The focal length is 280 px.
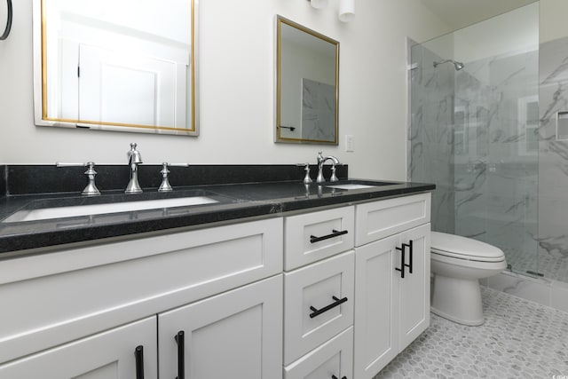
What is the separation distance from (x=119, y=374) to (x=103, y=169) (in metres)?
0.66

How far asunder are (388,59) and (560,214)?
1824mm

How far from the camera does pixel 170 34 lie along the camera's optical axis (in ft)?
3.53

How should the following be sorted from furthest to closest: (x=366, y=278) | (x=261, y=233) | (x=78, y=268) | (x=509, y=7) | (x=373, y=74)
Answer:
(x=509, y=7)
(x=373, y=74)
(x=366, y=278)
(x=261, y=233)
(x=78, y=268)

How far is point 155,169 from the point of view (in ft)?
3.43

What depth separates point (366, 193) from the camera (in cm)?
100

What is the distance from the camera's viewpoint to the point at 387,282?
3.75 ft

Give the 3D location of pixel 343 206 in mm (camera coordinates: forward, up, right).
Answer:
(945, -58, 205)

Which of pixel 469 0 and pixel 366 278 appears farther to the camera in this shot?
pixel 469 0

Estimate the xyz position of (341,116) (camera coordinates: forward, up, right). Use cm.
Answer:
(175, 46, 36)

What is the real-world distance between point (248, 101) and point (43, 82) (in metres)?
0.74

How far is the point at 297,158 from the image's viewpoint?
1532 millimetres

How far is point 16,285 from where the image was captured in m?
0.44

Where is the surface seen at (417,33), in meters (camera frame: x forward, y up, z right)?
(2.38, 1.35, 1.15)

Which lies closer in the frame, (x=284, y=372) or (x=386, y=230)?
(x=284, y=372)

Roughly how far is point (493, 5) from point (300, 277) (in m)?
2.97

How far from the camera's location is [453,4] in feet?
7.86

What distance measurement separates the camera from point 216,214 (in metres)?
0.62

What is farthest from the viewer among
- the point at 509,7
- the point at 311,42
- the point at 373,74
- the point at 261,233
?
the point at 509,7

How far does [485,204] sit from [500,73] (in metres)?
1.02

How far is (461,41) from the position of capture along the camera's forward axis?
90.1 inches

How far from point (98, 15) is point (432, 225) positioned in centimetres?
255

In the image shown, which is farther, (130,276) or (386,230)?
(386,230)
